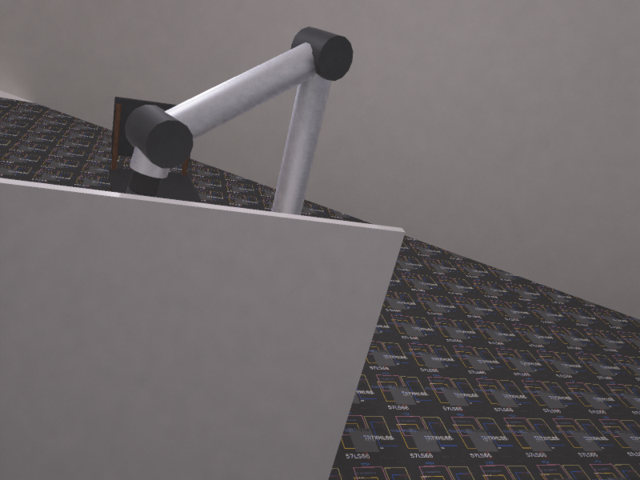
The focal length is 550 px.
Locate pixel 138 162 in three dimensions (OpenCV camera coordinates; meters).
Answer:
(-0.333, -0.143, 1.003)

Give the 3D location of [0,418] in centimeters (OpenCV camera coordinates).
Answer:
(-61.2, 34.2, 104.8)

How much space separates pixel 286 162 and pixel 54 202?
0.506 metres

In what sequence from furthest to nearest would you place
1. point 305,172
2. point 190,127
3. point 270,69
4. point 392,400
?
point 392,400 → point 305,172 → point 270,69 → point 190,127

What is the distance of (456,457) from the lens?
2.213 meters

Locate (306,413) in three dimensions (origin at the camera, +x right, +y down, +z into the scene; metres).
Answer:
(-0.031, 0.383, 1.211)

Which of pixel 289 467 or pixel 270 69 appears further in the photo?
pixel 289 467

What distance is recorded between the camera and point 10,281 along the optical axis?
0.933 meters

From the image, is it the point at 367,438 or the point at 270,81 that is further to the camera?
the point at 367,438

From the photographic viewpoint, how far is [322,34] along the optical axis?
1.120 m

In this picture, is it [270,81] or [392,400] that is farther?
[392,400]

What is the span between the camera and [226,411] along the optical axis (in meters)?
1.161

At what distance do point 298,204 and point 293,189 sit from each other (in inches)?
1.68

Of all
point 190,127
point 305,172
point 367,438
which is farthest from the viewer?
point 367,438

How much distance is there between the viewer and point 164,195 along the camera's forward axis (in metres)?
2.804

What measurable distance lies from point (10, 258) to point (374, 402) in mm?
1809

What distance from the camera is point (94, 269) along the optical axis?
95.6cm

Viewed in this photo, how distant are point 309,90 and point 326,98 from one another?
0.044 metres

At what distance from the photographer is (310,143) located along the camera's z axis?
121.0cm

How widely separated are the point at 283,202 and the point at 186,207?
0.351m

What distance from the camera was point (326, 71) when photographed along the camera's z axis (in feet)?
3.707

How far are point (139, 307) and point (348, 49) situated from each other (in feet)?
2.180

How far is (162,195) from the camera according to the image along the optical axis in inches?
110.13
